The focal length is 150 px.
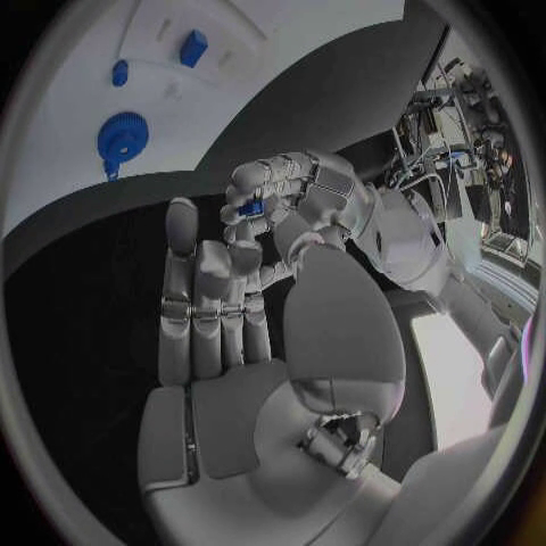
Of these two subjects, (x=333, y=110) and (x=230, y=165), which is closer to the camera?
(x=333, y=110)

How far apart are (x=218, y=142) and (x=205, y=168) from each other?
7.9 cm

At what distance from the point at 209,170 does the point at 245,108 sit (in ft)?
0.532

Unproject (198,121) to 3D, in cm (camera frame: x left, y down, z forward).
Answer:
(9.4, -16.0, 15.1)

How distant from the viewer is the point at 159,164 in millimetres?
185

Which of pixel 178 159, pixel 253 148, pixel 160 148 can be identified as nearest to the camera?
pixel 160 148

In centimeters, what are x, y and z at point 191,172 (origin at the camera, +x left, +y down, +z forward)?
(16.1, -16.6, 26.8)

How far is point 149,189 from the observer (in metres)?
0.228

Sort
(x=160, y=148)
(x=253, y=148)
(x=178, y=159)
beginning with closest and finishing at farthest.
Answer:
(x=160, y=148) → (x=178, y=159) → (x=253, y=148)

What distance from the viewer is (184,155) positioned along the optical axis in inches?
8.00

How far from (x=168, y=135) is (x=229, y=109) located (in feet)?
0.281

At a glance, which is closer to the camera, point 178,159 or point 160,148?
point 160,148

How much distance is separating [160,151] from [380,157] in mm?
1365

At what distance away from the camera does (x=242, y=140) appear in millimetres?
252

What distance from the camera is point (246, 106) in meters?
0.168

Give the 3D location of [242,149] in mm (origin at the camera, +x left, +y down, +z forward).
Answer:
(57, -210, 285)

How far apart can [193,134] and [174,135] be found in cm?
3.0

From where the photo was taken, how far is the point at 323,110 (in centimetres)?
23.5

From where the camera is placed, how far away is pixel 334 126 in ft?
0.999

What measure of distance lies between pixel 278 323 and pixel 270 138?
102.4 centimetres

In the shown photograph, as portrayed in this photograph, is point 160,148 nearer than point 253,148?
Yes

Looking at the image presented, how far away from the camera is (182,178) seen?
0.874ft

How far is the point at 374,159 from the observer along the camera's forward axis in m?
0.900
